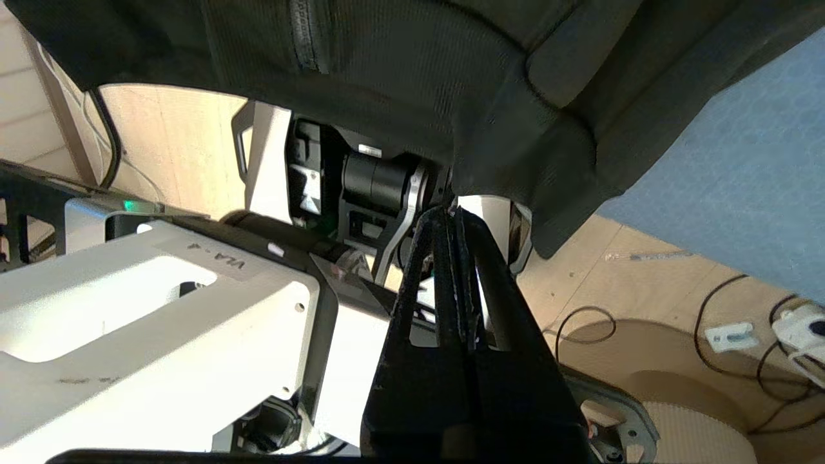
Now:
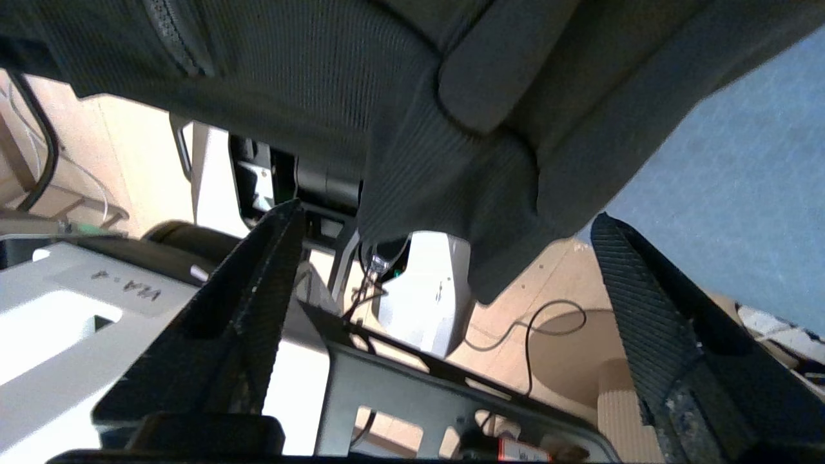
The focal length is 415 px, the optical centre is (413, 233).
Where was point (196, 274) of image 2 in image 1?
[273, 250]
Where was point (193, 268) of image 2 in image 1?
[270, 245]
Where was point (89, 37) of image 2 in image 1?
[240, 39]
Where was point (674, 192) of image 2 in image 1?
[706, 168]
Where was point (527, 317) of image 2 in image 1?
[556, 325]
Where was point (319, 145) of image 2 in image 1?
[402, 131]
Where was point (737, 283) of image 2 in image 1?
[761, 255]
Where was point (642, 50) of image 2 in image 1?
[682, 46]
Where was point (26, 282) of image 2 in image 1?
[135, 248]
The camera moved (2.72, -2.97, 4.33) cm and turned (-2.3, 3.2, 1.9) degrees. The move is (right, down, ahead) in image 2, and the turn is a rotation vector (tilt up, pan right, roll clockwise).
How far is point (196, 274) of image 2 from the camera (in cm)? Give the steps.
Same point in image 1: (273, 250)
Lens distortion: small
With the camera's turn undone = (273, 250) rotated by (2.3, -3.2, -1.9) degrees = (247, 239)
Parallax in x = 247 - 196 = 51 px
Pixels from centre = 247 - 413 = -166 px
Depth = (focal length * move right - pixels from centre * move ahead) / parallax = (415 * 2.72 - (-166) * 4.33) / 51 = (1128.8 - (-718.78)) / 51 = 1847.58 / 51 = 36.2 cm
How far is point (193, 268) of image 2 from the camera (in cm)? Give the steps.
Same point in image 1: (270, 245)
Lens distortion: small
With the camera's turn undone = (270, 245) rotated by (2.3, -3.2, -1.9) degrees = (244, 234)
Parallax in x = 244 - 193 = 51 px
Pixels from centre = 244 - 413 = -169 px
Depth = (focal length * move right - pixels from centre * move ahead) / parallax = (415 * 2.72 - (-169) * 4.33) / 51 = (1128.8 - (-731.77)) / 51 = 1860.57 / 51 = 36.5 cm
